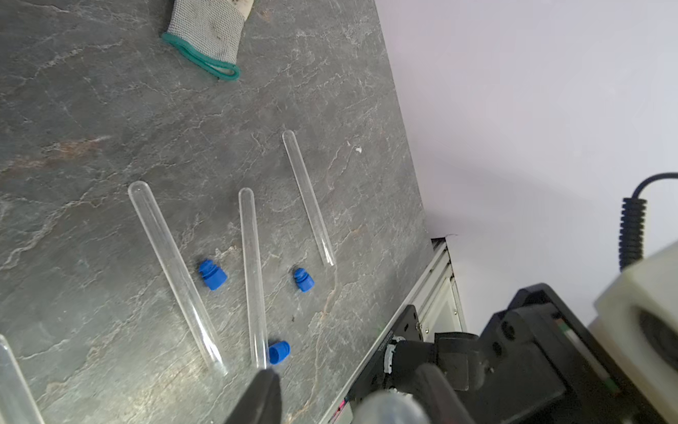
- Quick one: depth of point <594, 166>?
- 56.5 cm.
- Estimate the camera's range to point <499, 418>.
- 11.5 cm.
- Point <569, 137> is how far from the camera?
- 56.5 cm.
